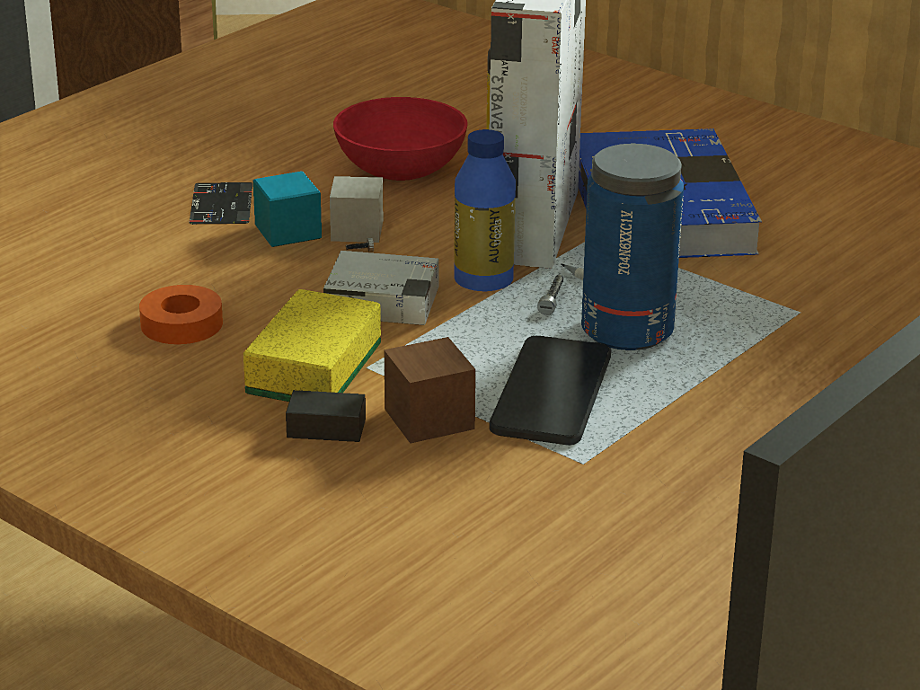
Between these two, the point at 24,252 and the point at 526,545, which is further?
the point at 24,252

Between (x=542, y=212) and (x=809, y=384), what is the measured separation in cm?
28.7

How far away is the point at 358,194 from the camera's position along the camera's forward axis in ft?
5.84

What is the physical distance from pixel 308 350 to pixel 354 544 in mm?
210

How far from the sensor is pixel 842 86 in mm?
2010

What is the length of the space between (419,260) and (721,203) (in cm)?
28.7

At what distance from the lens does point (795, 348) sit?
163.7 cm

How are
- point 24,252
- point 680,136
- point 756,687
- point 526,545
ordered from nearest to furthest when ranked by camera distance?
point 756,687, point 526,545, point 24,252, point 680,136

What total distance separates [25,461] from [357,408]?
0.809 feet

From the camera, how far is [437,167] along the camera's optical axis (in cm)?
189.0

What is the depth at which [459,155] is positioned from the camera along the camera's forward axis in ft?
6.42

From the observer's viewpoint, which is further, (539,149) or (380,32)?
(380,32)

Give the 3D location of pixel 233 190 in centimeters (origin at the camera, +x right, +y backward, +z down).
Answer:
(-21.2, -188.4, -14.5)

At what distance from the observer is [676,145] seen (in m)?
1.90

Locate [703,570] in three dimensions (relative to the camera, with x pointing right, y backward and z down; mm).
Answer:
(166, -1372, 154)

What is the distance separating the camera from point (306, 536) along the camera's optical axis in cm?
140.3

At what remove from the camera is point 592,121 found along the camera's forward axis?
6.662ft
